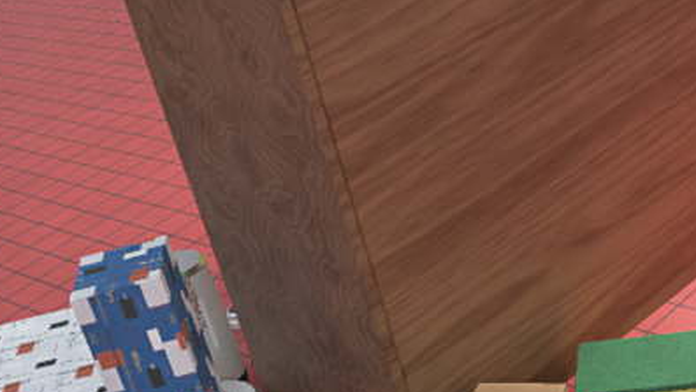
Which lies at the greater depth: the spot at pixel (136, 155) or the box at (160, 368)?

spot at pixel (136, 155)

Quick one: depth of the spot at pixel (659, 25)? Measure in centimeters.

113.3

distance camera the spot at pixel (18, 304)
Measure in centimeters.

154.2

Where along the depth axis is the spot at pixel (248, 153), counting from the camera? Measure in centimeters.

101.9

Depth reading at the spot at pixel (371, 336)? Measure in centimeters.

101.1

